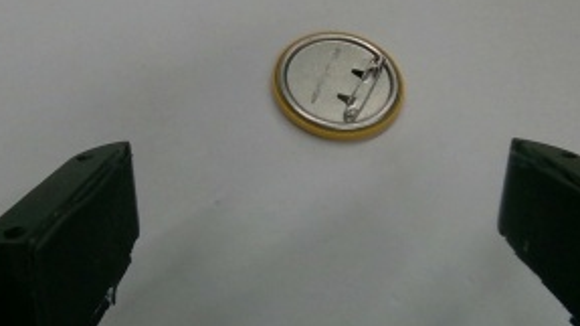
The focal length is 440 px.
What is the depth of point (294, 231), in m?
0.124
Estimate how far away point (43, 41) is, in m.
0.158
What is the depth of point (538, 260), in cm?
7.6
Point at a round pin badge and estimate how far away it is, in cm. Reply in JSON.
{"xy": [336, 75], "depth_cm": 15.3}
